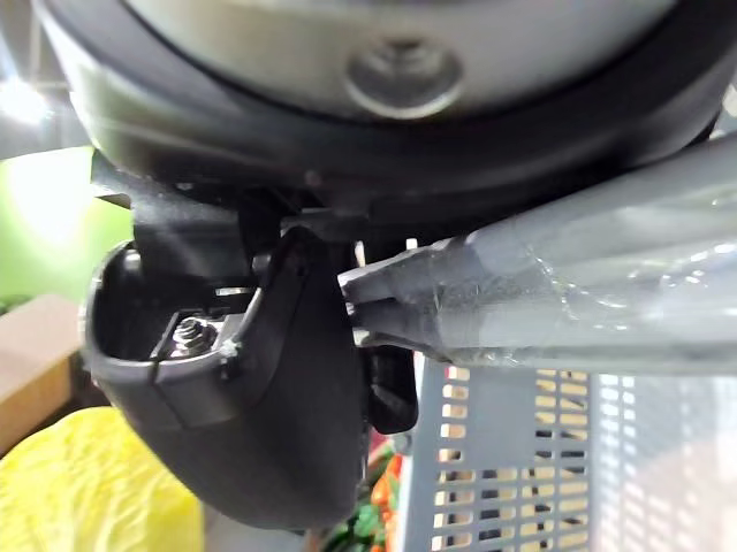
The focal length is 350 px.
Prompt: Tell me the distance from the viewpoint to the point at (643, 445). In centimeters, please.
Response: Approximately 24 centimeters.

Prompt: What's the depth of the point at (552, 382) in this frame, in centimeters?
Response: Approximately 26 centimeters.

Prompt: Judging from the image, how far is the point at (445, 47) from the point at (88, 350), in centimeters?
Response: Approximately 7 centimeters.

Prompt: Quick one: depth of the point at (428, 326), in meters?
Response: Approximately 0.07 meters.

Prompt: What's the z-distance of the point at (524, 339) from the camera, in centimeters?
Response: Approximately 6 centimeters.

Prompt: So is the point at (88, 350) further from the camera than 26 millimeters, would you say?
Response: Yes.

